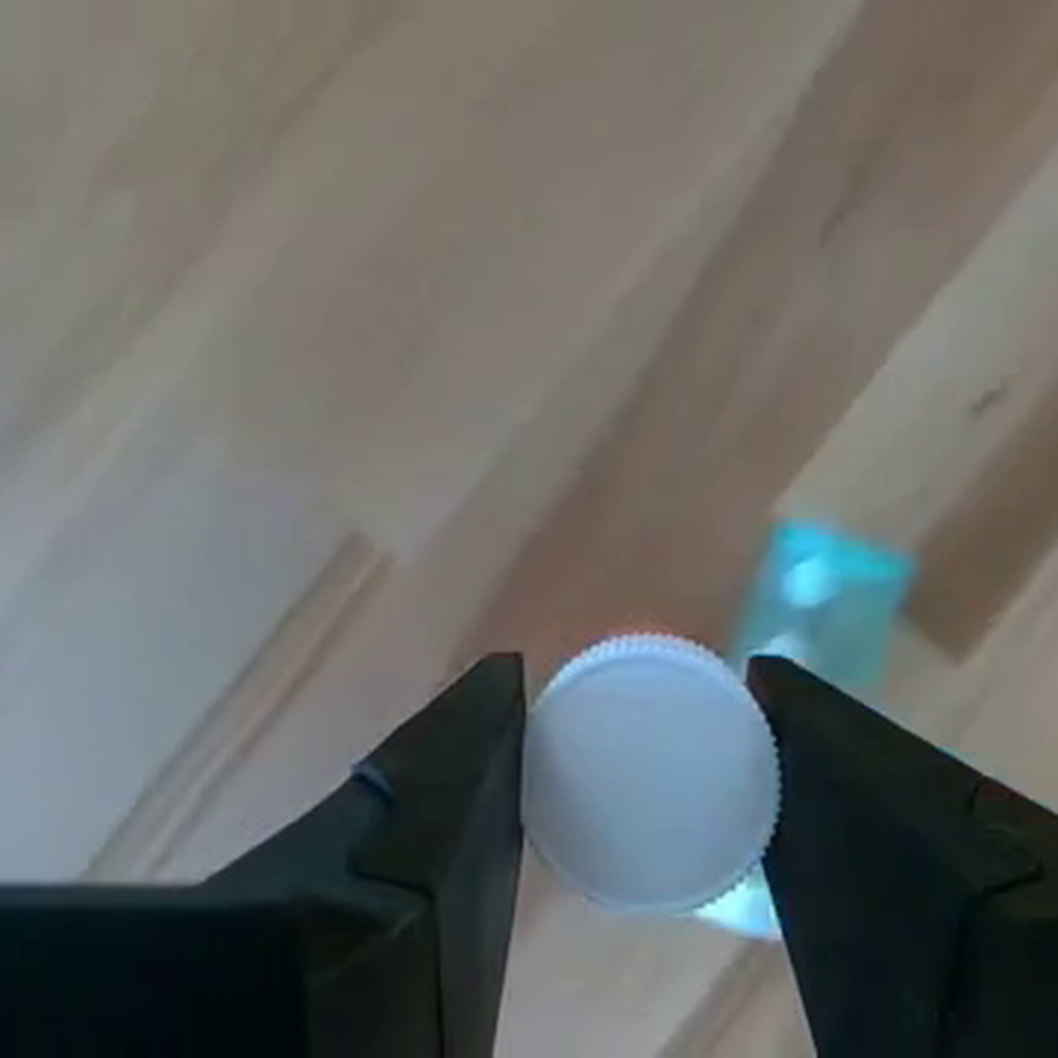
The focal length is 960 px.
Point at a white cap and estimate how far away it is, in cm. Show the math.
Location: (653, 765)
Edge pixels: (650, 636), (650, 912)
Apparent size = 912 - 636 = 276 px
True size: about 2.7 cm
Distance from the camera = focal length * true size / apparent size = 960 * 2.7 / 276 = 9.4 cm
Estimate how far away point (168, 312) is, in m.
0.174
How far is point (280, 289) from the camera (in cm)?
17.4
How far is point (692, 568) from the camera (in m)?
0.174
